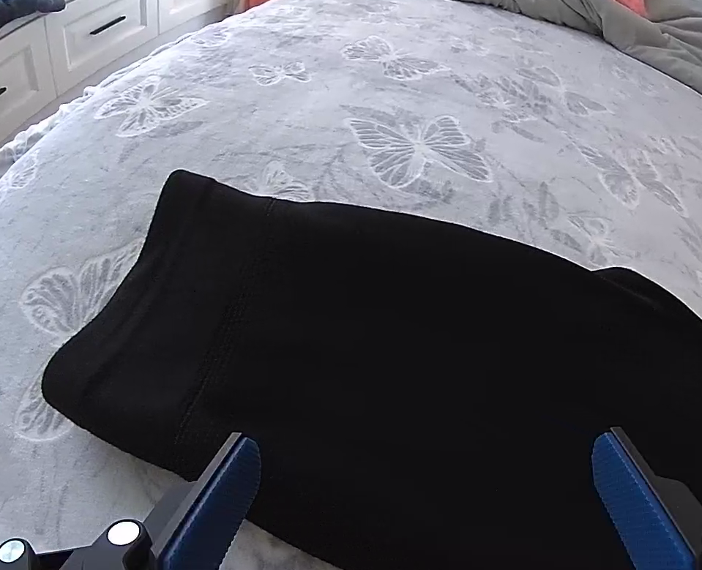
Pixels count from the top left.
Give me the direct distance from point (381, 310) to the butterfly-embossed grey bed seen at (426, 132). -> Looks like 0.237 metres.
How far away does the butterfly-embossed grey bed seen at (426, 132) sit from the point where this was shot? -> Approximately 0.409 metres.
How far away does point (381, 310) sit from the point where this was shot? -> That's 0.242 metres.
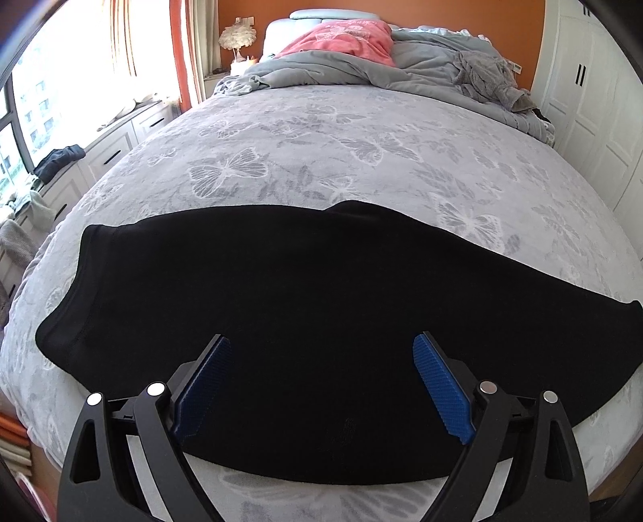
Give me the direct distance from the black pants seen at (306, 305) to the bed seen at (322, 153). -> Looks like 0.279 metres.
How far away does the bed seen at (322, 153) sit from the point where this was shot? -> Approximately 0.366 metres.
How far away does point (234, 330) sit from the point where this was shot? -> That's 0.166 metres.
